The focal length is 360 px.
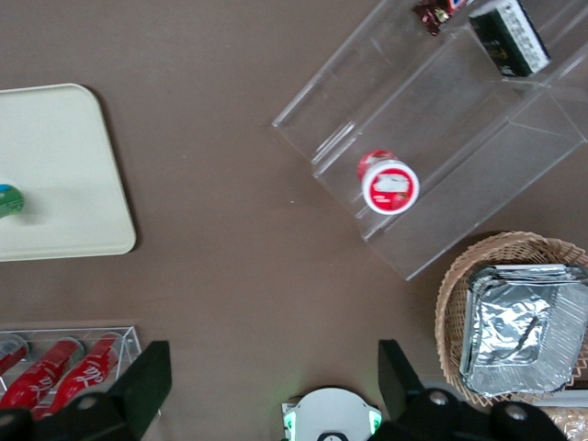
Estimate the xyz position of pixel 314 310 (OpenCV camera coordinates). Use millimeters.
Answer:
(29, 156, 619)

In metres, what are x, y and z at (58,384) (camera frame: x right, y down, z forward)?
(-0.412, 0.281, 0.602)

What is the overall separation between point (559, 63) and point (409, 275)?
26.6cm

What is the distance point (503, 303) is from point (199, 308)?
0.500 meters

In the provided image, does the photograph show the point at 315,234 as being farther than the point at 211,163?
Yes

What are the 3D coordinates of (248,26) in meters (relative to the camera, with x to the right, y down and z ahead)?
(-0.065, -0.256, 0.461)

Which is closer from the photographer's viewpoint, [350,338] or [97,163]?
[97,163]

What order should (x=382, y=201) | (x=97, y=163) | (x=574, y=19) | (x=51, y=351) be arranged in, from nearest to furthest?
(x=382, y=201), (x=574, y=19), (x=97, y=163), (x=51, y=351)

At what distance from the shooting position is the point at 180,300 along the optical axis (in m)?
0.627

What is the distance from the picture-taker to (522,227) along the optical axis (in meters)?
0.544

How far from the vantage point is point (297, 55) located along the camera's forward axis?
1.545 ft

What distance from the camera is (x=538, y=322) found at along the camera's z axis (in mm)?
549

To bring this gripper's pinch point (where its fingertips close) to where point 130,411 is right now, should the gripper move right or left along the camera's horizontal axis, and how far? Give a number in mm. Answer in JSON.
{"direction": "left", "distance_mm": 41}

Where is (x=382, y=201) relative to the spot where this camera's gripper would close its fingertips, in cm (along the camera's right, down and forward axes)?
(9.5, -7.3, 20.5)

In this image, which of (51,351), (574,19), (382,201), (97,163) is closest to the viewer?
(382,201)

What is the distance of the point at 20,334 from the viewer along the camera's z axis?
671 millimetres

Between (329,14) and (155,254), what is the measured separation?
44.9 centimetres

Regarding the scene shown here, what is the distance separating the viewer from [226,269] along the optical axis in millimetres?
599

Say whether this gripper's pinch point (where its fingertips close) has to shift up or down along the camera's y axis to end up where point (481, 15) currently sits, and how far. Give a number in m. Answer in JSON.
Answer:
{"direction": "up", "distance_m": 0.251}

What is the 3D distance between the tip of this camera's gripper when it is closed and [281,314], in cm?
48.6

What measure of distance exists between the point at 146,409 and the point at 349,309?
1.723ft

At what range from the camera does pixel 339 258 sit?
1.902 ft

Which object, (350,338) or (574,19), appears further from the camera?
(350,338)

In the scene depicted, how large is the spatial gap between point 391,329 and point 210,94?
48.8 cm

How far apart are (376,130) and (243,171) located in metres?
0.202

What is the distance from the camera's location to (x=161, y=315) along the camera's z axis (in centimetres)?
64.1

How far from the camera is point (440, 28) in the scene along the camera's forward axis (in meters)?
0.419
